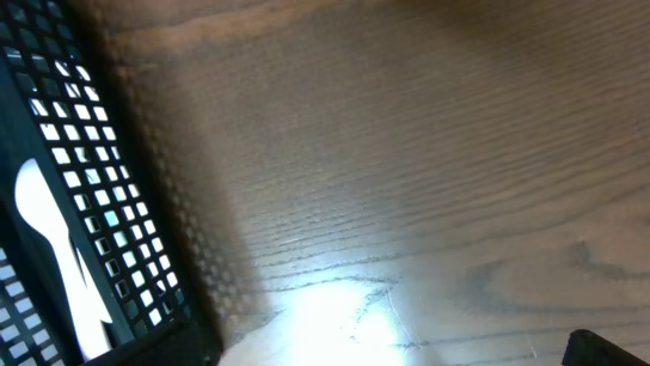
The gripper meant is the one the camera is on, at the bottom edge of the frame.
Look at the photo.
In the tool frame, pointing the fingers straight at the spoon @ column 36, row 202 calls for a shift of 23.0 cm left and 2.9 cm down.
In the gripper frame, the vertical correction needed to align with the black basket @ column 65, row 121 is 3.2 cm up.
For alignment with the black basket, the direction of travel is left.
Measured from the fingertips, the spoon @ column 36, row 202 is 28.4 cm away.
